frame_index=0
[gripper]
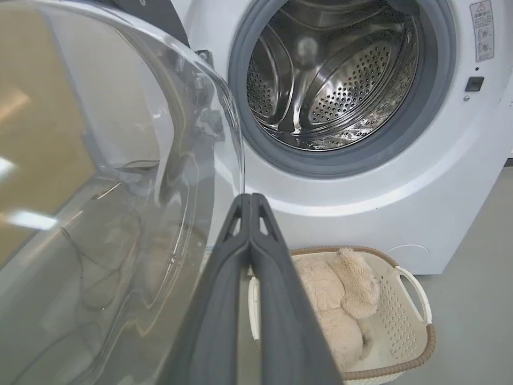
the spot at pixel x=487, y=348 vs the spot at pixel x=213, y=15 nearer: The spot at pixel x=213, y=15
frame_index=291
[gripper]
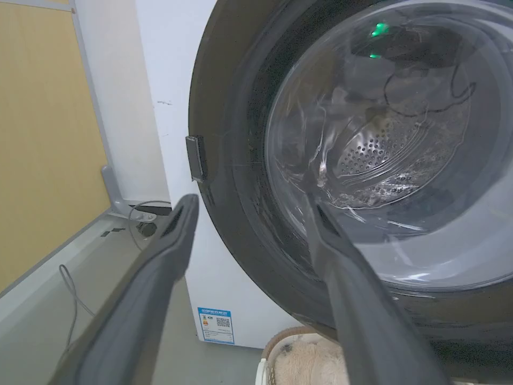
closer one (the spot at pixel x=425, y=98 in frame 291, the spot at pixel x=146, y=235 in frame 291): The spot at pixel x=425, y=98 in frame 291
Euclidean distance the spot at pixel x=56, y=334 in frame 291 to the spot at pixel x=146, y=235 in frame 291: 41.9 centimeters
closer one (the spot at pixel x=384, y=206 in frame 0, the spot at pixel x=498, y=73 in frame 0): The spot at pixel x=498, y=73 in frame 0
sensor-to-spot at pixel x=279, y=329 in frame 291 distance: 52.0 centimeters
